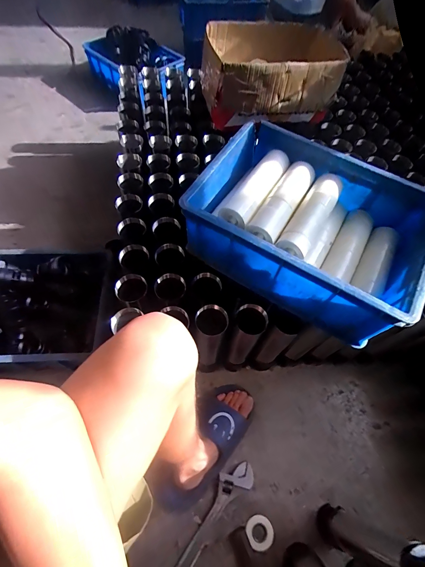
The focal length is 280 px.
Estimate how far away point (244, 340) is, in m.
0.629
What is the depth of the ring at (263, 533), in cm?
61.2
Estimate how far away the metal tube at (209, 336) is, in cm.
65.1
